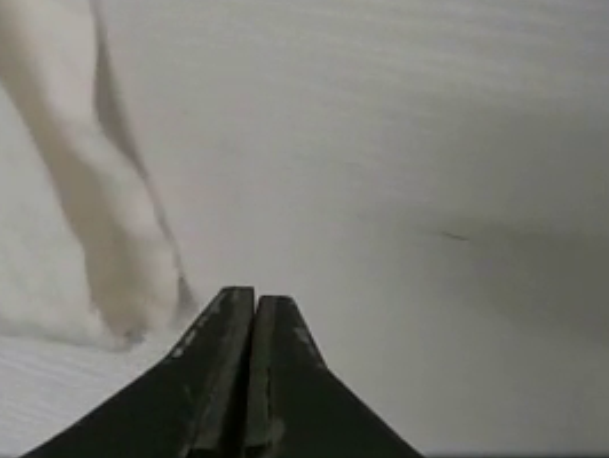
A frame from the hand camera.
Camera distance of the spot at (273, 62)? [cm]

21.1 cm

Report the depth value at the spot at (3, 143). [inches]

10.2 in

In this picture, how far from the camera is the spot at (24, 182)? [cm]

26.5 cm

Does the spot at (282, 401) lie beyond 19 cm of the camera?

No

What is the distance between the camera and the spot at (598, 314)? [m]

0.210 m

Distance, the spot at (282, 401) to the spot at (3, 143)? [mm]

189 mm

